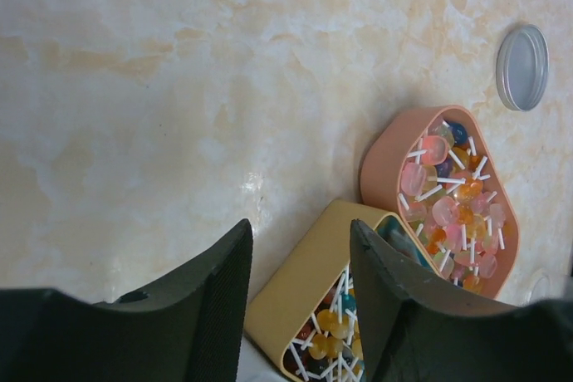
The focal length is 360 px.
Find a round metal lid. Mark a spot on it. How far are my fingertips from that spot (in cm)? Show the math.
Where the fingertips would meet: at (301, 229), depth ≈ 14.9 cm
Round metal lid: at (524, 60), depth ≈ 37.1 cm
Forward = object depth − fingertip depth = 37.1 − 14.9 = 22.2 cm
Right of the fingertips ≈ 23.3 cm
Down from the fingertips ≈ -14.7 cm
Total distance = √(forward² + right² + down²) = √(22.2² + 23.3² + (-14.7)²) = 35.4 cm
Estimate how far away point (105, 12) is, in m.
0.170
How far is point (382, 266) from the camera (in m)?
0.095
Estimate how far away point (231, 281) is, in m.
0.102
